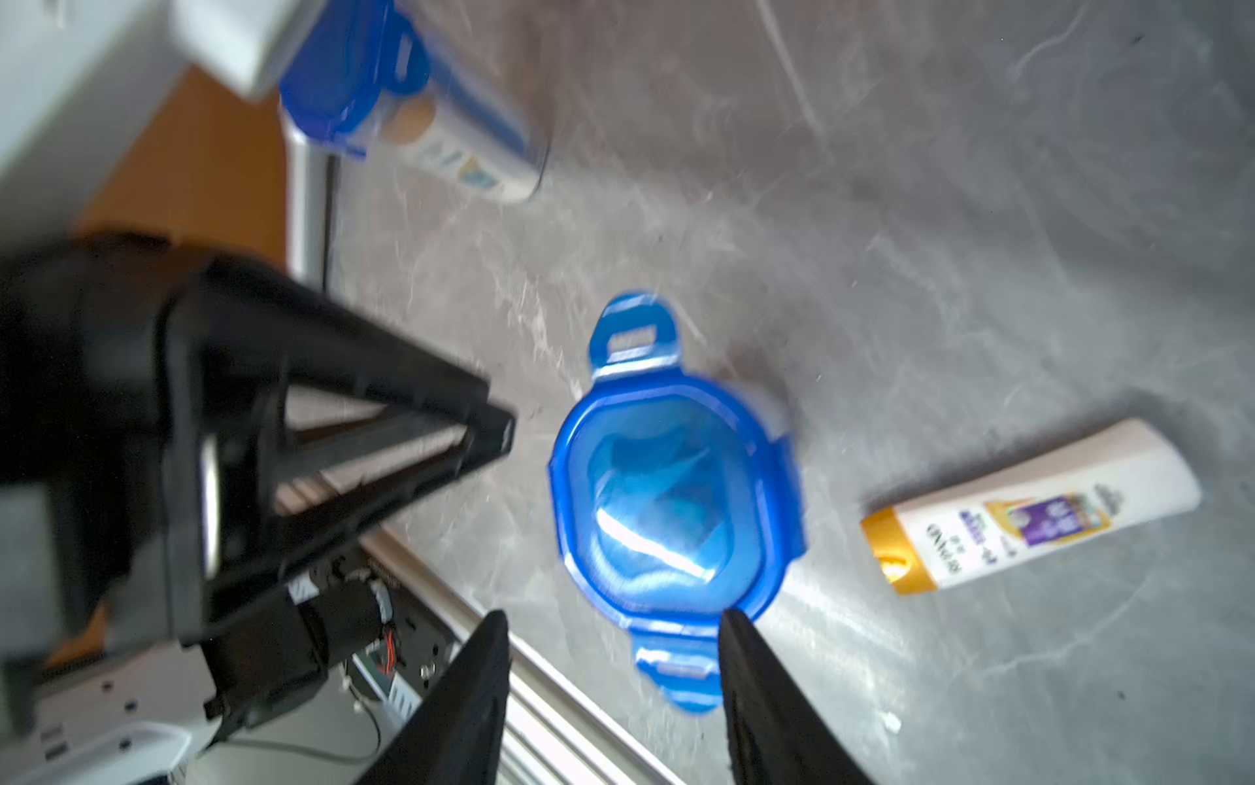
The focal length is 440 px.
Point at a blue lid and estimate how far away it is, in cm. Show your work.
Pixel: (673, 481)
Endpoints: (577, 583), (756, 419)
Size in pixels = √((756 - 577)² + (583 - 419)²) = 243 px
True size ≈ 8.3 cm
Distance from the camera = focal length · true size / size in pixels = 440 · 8.3 / 243 = 15.0 cm
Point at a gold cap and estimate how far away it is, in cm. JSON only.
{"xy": [904, 570], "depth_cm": 21.9}
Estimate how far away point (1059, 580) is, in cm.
21.1
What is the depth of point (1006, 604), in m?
0.220
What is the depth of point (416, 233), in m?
0.398
